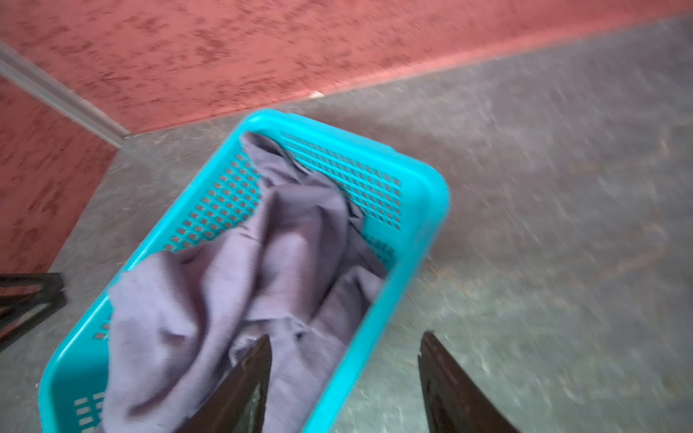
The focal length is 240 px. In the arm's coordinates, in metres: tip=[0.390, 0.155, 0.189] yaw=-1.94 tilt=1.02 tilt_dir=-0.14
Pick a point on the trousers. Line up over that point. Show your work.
Trousers: pixel (225, 300)
Going straight down, the gripper lands at: (405, 358)
Error right in the picture: about -0.128 m
Error up in the picture: about 0.037 m
Picture right, in the arm's axes = (cos(yaw), sin(yaw)) = (cos(-1.94), sin(-1.94)) = (-0.361, -0.933)
Picture up, in the arm's axes = (-sin(yaw), cos(yaw)) = (0.933, -0.361)
Move = error right * picture right + error up * picture up = -0.128 * (-0.361, -0.933) + 0.037 * (0.933, -0.361) = (0.081, 0.106) m
Goal = tip + move = (0.390, 0.155) + (0.081, 0.106) = (0.471, 0.261) m
Length of the move = sqrt(0.081^2 + 0.106^2) = 0.133 m
Lined up to begin with (within 0.02 m)? 0.133 >= 0.02, so no
